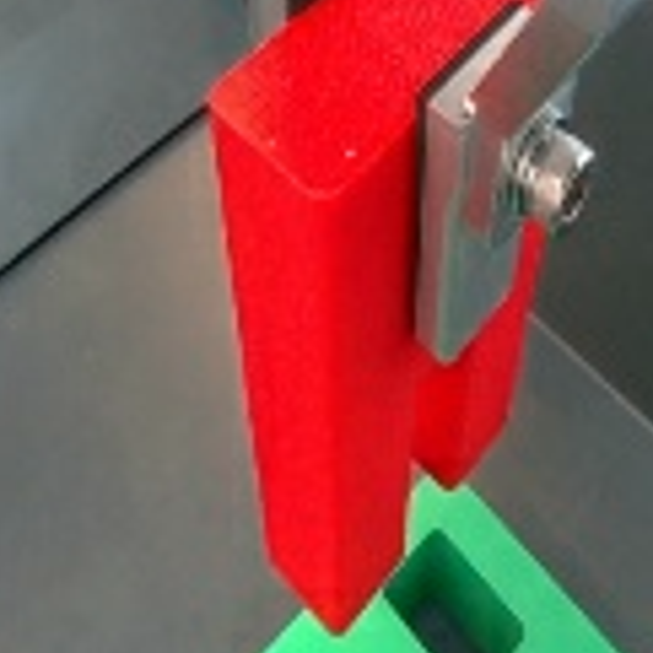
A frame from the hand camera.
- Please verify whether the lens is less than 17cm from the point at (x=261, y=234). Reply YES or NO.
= YES
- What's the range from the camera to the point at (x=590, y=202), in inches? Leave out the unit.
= 16.3
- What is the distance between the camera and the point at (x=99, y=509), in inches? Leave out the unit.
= 17.2
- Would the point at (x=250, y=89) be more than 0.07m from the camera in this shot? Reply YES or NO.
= YES
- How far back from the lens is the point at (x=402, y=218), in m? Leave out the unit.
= 0.124
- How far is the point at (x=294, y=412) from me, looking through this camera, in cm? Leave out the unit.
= 14.5
